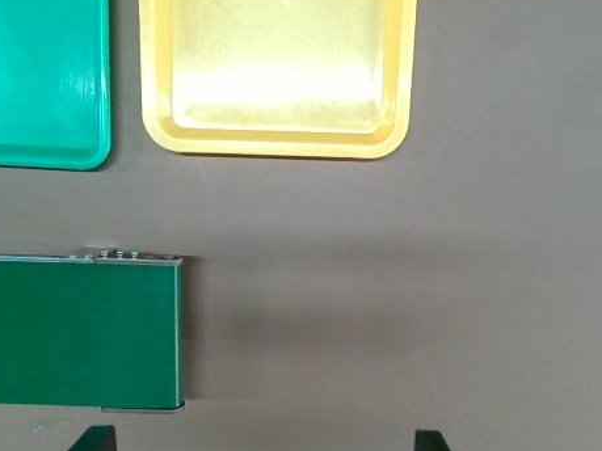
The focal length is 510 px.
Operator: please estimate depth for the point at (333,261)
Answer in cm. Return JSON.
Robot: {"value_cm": 55.7}
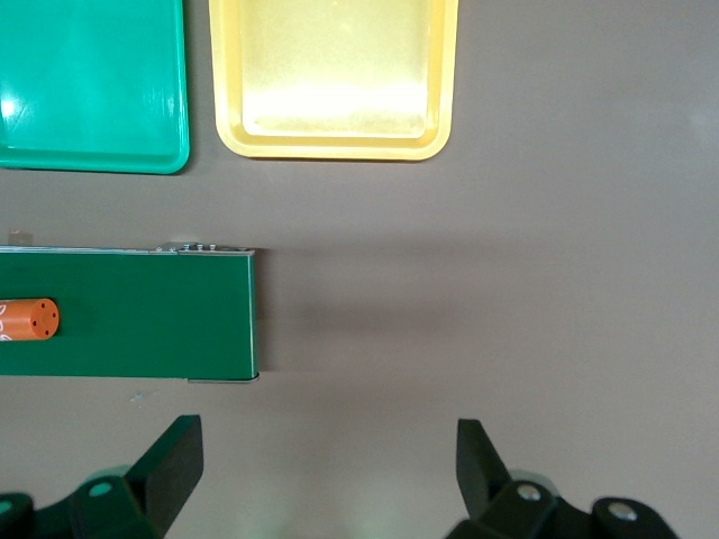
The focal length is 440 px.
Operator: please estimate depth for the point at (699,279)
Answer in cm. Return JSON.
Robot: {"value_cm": 56.7}
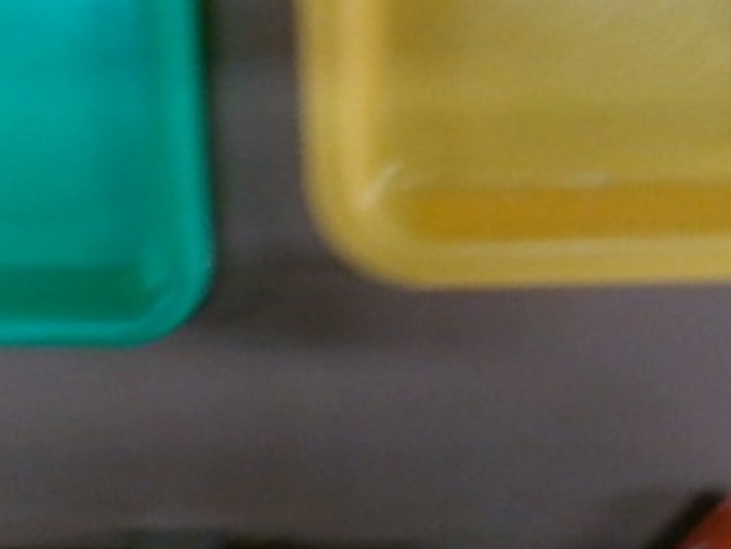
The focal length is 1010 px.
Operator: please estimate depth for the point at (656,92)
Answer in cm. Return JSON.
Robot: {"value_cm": 32.5}
